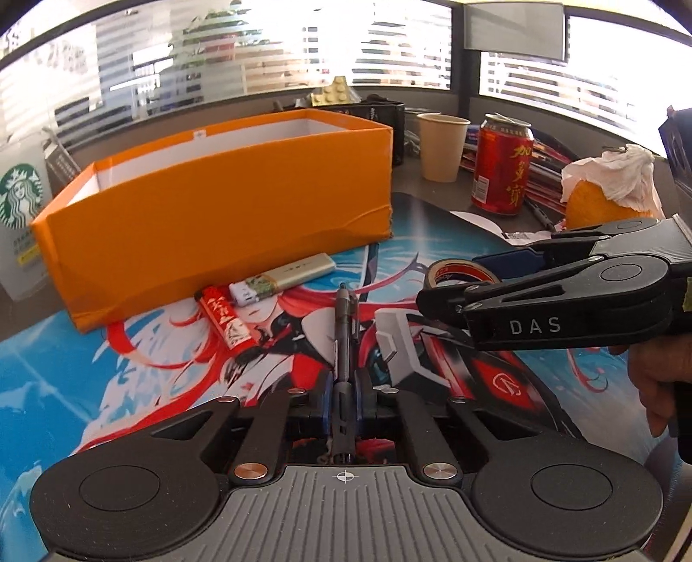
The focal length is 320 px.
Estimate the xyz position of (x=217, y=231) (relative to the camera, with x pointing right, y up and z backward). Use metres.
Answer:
(-0.090, 0.046, -0.208)

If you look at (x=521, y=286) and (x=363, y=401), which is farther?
(x=521, y=286)

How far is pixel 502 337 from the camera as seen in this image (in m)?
0.117

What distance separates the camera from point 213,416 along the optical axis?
0.081 meters

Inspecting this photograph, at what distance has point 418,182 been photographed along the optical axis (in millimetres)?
425

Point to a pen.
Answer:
[346,341]

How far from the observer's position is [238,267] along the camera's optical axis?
23.2 cm

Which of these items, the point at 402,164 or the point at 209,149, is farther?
the point at 402,164

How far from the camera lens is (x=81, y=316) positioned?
0.620 ft

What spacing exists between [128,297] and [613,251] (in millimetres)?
306

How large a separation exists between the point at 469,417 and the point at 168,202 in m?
0.204

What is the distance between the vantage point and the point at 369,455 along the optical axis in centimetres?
13.0

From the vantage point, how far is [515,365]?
0.569 feet

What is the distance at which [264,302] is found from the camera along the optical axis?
0.742 ft

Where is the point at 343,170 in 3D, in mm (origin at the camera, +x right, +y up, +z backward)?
(-2, 95, -228)

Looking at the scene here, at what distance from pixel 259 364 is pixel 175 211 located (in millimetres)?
115

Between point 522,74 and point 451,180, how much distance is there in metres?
0.305
